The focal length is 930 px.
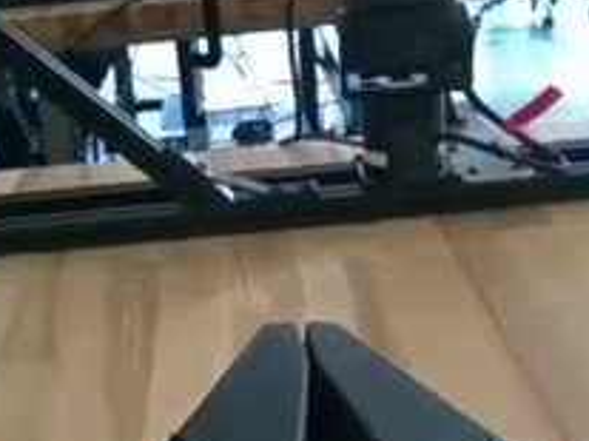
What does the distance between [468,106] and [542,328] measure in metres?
0.220

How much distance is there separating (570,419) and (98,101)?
1.155 feet

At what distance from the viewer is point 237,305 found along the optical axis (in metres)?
0.542

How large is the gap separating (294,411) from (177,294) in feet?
1.586

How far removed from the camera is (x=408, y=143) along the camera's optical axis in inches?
25.43

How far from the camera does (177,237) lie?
63.5 cm

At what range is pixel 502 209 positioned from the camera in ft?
2.121

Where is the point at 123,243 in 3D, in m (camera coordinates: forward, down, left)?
(0.632, 0.015, 0.118)

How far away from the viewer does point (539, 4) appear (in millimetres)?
4515

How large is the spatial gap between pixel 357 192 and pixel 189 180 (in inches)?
4.52

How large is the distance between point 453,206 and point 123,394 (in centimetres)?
28.4

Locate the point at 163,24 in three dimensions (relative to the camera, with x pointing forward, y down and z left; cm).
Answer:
(156.5, -33.4, 22.5)

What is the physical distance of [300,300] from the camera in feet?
1.776

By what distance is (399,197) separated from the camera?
0.640 metres

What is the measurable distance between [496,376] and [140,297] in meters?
0.217

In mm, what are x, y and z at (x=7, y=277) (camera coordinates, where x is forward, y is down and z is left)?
(596, 37, 189)

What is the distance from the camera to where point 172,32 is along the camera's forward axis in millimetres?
1570

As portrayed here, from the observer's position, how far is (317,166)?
0.692 meters
